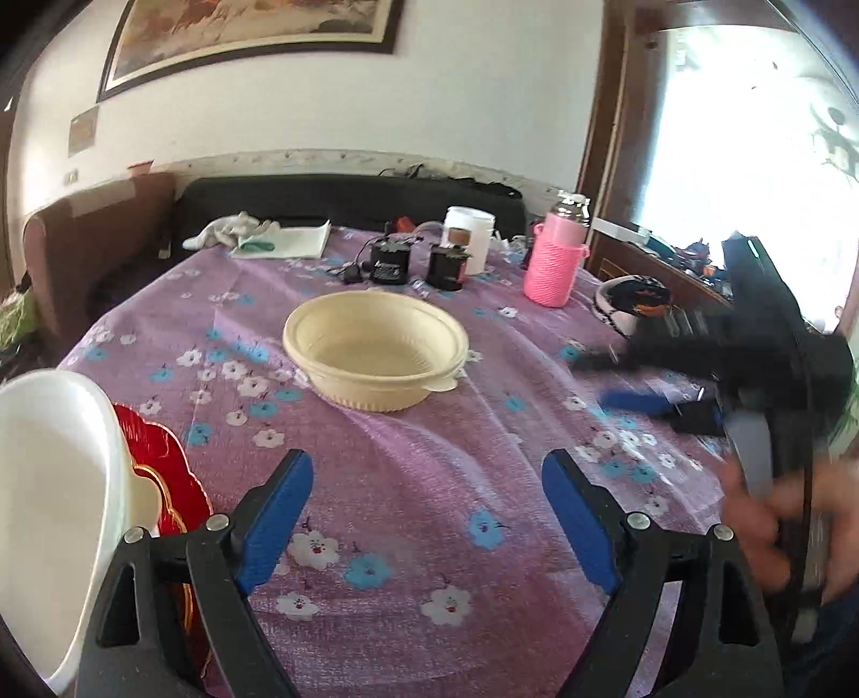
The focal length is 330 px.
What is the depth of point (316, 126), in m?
1.316
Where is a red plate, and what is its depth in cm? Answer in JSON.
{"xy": [160, 473], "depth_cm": 12.2}
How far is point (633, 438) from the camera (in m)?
0.263
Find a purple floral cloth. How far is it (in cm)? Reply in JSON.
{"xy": [441, 483], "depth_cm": 19.5}
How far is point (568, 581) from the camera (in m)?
0.144
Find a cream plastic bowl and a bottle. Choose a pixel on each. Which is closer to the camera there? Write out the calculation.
Cream plastic bowl: at (372, 352), depth ≈ 30.7 cm
Bottle: at (555, 263), depth ≈ 46.7 cm
Compare the depths: 30.7 < 46.7
Closer to the camera: cream plastic bowl
